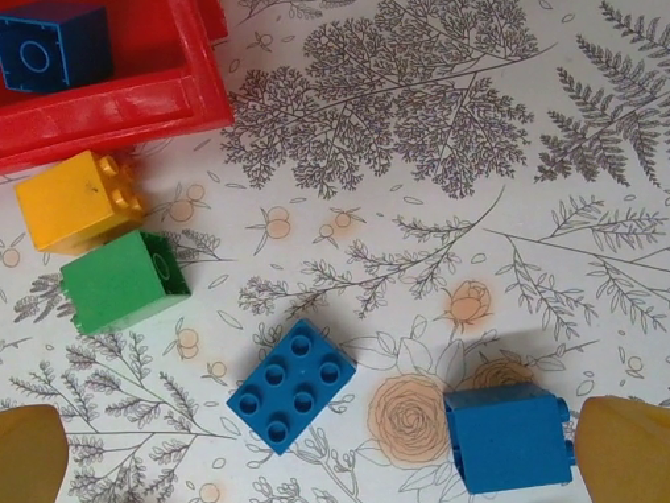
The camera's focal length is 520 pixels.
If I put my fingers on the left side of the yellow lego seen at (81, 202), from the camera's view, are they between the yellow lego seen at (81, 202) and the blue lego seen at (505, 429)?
no
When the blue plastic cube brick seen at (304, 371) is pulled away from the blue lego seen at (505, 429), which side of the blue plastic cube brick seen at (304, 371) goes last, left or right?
right
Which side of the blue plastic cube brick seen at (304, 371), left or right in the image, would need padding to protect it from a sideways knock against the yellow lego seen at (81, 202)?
left
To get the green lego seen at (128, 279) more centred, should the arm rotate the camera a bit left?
yes
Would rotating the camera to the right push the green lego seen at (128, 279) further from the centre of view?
yes
